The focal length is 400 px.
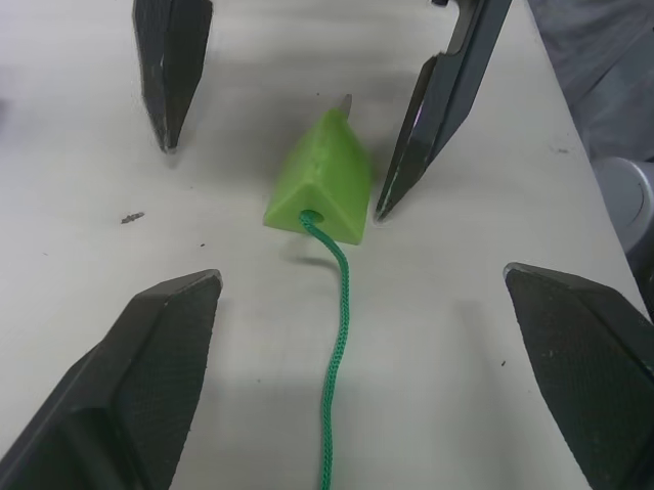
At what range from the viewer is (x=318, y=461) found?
100mm

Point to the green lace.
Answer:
(341, 338)

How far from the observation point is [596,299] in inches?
2.87

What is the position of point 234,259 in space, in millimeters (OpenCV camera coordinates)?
(-29, 5, 127)

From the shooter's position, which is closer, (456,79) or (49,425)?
(49,425)

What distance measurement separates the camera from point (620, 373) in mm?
62

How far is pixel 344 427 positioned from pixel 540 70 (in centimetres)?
17.5

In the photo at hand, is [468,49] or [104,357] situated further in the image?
[468,49]

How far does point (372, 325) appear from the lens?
11.7 cm

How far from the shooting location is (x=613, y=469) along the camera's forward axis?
0.064 meters

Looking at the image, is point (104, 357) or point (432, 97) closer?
point (104, 357)

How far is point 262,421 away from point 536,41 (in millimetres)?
205

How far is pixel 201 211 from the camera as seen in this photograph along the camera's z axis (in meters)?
0.136

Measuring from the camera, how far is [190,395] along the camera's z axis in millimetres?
80

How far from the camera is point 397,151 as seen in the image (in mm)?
119

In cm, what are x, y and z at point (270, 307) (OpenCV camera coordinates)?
(-1.7, 1.8, 12.0)

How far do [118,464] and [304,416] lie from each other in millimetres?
54
